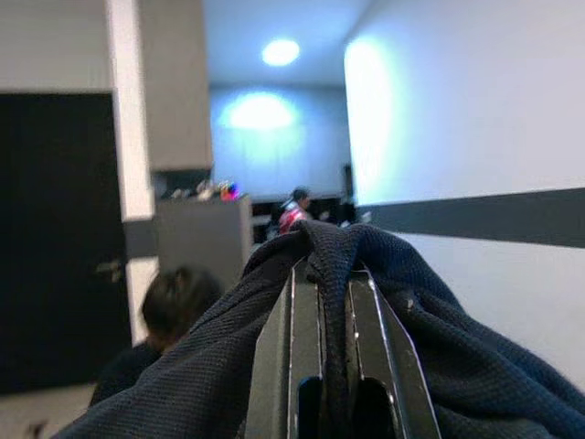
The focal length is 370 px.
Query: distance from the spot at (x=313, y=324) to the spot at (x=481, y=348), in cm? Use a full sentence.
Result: Measured in 3D, the distance from the spot at (x=313, y=324) to the spot at (x=481, y=348) is 4 centimeters.
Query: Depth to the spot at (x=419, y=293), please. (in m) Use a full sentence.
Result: From where the picture was taken, the spot at (x=419, y=293) is about 0.10 meters away.
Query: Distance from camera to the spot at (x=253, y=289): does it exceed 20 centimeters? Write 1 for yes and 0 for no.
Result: 0
